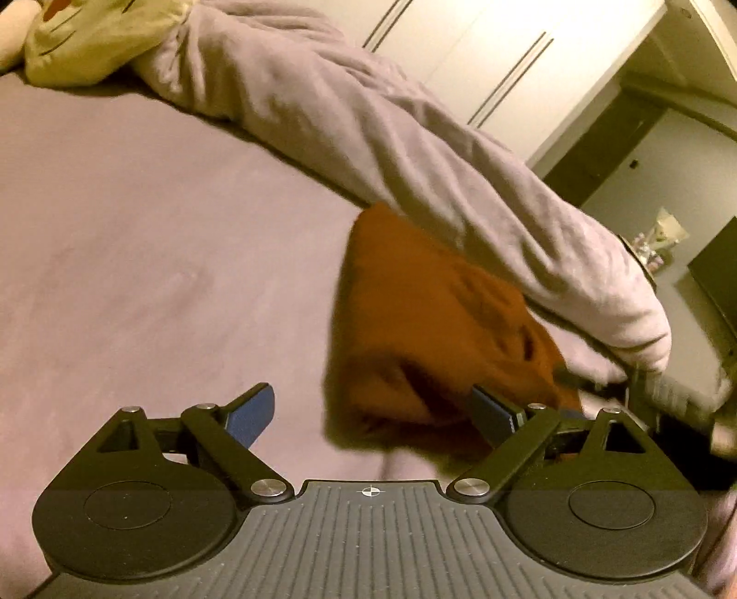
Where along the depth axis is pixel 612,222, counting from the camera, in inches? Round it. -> 93 inches
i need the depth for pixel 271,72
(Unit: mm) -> 350 millimetres
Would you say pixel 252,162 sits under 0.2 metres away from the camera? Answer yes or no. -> no
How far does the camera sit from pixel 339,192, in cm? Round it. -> 42 centimetres
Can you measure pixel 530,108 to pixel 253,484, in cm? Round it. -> 238 centimetres
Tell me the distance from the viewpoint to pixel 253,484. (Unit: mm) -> 61 millimetres
